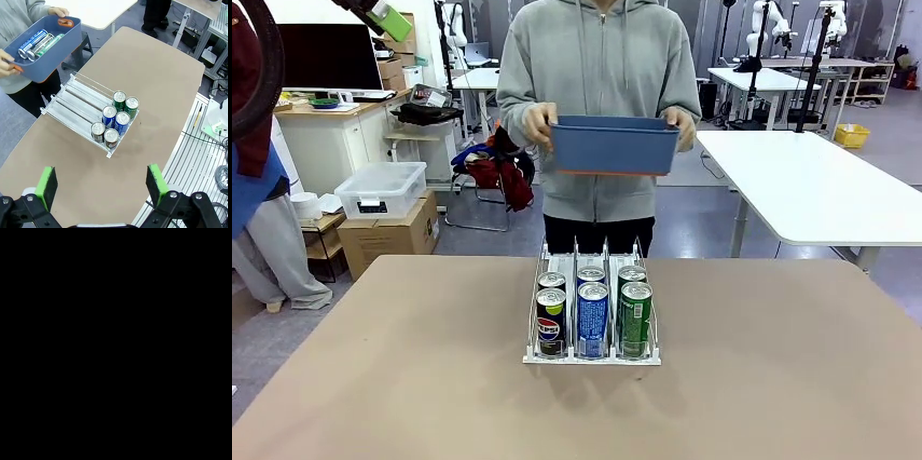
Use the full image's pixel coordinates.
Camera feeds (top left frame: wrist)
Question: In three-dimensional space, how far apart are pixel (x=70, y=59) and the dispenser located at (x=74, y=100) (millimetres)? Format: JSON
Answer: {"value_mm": 1434}

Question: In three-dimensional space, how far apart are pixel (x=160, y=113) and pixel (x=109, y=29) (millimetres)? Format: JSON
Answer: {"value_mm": 2005}

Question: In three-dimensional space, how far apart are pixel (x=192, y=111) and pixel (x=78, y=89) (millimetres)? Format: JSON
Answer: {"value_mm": 672}

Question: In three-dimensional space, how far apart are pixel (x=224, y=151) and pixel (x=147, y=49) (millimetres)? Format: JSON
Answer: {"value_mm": 762}

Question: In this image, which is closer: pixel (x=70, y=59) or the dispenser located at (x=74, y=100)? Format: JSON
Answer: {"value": "dispenser located at (x=74, y=100)"}

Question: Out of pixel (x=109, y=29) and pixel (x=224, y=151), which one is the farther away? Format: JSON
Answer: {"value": "pixel (x=109, y=29)"}

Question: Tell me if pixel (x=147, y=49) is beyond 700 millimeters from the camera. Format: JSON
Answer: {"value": true}

